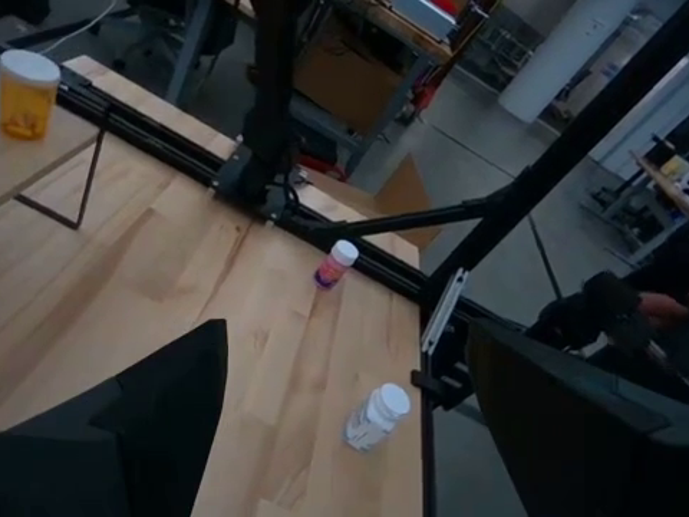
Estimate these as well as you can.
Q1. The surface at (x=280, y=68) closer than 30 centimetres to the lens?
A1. No.

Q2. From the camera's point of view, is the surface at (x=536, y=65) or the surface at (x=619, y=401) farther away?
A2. The surface at (x=536, y=65).

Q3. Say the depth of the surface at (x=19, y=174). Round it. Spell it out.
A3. Thirty-eight centimetres.

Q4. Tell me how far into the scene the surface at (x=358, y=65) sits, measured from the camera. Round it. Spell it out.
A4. Two hundred forty-three centimetres.

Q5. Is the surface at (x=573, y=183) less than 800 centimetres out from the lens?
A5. Yes.

